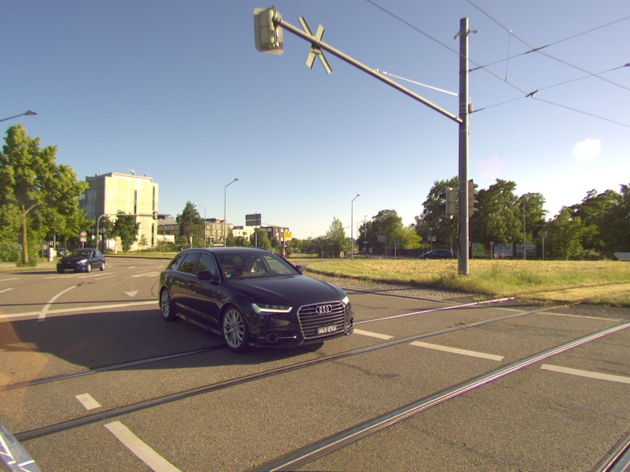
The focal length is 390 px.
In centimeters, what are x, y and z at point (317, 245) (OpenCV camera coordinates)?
(51, 176, 7288)

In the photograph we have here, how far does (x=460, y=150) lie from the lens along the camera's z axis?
12948 millimetres

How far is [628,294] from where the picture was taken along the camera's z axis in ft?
40.7

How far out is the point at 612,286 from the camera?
14.8 metres

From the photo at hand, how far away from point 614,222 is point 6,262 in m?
78.3

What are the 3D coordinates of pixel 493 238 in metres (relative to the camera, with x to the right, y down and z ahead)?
(34.41, 0.46, 76.44)

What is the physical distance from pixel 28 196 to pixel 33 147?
391cm

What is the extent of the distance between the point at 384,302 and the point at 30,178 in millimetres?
28675

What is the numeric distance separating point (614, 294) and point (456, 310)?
238 inches

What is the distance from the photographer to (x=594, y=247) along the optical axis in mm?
80676

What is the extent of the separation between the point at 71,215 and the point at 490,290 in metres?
33.1

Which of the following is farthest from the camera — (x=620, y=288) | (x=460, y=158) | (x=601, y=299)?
(x=620, y=288)

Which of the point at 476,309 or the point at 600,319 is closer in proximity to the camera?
the point at 600,319

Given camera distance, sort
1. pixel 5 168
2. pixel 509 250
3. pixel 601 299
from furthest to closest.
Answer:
1. pixel 509 250
2. pixel 5 168
3. pixel 601 299

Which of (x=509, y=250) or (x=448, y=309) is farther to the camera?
(x=509, y=250)

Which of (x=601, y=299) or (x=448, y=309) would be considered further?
(x=601, y=299)

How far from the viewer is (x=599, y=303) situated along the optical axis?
1079 cm

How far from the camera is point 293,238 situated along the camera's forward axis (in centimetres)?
6558

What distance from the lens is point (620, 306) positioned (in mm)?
9589

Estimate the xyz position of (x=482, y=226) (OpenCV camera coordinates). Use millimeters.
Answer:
(32805, -1824, 78031)

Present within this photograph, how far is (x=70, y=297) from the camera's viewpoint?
13519mm

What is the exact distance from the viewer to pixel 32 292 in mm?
15541

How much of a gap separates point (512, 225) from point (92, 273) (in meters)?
77.6
